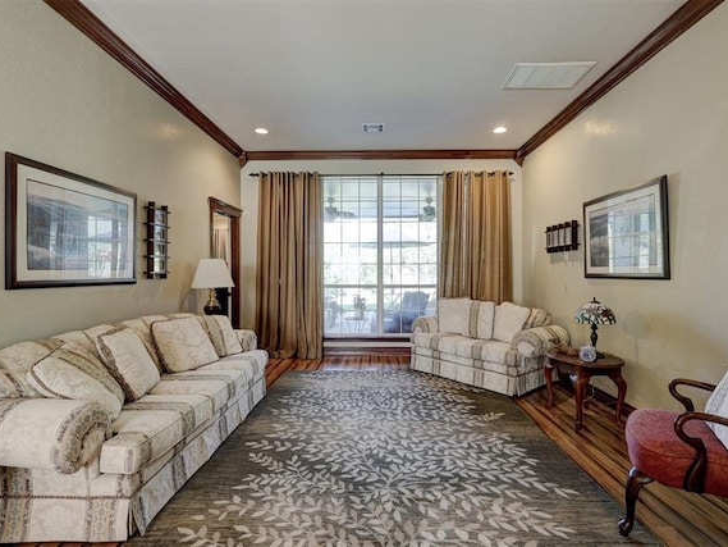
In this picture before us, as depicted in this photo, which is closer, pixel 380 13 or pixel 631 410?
pixel 380 13

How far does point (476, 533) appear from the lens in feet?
5.95

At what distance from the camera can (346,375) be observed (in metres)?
4.48

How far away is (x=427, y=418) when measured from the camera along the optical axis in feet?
10.5

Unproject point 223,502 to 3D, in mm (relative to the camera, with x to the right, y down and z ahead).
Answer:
(-785, 1282, 2086)

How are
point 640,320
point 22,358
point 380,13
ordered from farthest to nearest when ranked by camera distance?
point 640,320, point 380,13, point 22,358

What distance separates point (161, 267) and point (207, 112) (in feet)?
5.93

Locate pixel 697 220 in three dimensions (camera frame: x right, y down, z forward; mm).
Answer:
(2216, -348, 2395)

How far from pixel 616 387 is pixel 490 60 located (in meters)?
3.09

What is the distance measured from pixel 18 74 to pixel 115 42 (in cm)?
87

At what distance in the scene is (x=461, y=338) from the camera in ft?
14.3

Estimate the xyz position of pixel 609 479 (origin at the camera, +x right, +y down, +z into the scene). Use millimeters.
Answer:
(1518, 1270, 2242)

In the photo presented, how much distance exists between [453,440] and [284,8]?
326cm

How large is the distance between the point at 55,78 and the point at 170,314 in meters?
2.01

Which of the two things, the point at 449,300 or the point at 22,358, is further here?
the point at 449,300

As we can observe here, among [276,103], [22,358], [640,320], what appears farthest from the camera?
[276,103]

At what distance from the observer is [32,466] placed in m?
1.57

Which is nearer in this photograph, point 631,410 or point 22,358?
point 22,358

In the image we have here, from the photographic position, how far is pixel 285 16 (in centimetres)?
251

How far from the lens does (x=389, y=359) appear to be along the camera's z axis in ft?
17.5

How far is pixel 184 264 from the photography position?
404 cm

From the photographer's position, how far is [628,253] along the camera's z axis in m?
3.04

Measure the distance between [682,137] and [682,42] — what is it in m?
0.64
